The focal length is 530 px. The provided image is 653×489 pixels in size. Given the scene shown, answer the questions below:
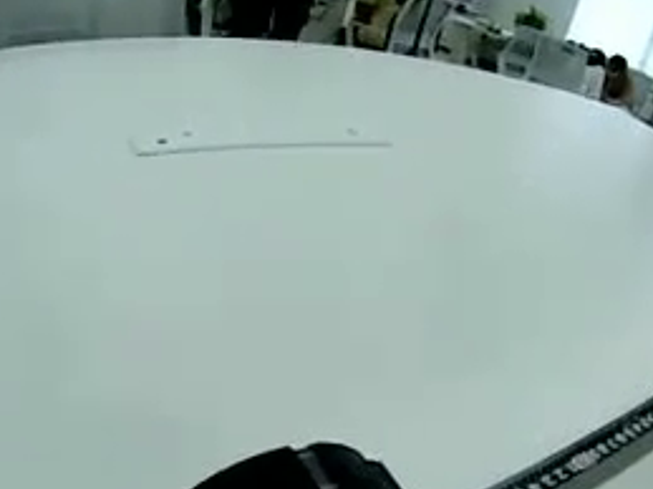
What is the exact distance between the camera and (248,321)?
0.304 meters

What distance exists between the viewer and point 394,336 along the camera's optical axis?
0.313 m

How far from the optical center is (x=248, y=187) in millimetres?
446

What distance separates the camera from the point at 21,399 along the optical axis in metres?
0.226

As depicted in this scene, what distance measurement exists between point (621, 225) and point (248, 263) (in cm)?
45.0

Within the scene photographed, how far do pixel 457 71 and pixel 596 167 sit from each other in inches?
19.27

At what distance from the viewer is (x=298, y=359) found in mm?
284

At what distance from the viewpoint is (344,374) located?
27.9 centimetres

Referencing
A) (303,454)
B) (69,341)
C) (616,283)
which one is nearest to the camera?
(303,454)

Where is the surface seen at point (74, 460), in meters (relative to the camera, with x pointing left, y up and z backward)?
(0.116, -0.090, -0.205)

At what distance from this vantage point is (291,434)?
24.0 cm

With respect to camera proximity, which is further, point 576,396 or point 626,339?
point 626,339

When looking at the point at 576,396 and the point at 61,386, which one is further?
the point at 576,396

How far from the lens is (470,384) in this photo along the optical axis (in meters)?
0.288

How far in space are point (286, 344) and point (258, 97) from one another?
18.06 inches

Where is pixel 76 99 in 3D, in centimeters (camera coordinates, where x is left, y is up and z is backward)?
(30.8, 18.6, -59.2)

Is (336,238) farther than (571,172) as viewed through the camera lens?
No

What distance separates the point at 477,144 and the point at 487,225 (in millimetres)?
244

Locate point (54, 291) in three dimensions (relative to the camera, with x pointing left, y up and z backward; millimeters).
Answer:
(168, -22, -297)

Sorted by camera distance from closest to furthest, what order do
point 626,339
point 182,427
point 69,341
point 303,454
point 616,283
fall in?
1. point 303,454
2. point 182,427
3. point 69,341
4. point 626,339
5. point 616,283

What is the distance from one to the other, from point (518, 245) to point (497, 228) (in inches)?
1.17

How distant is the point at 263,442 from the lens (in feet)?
0.764

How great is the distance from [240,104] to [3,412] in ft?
1.614
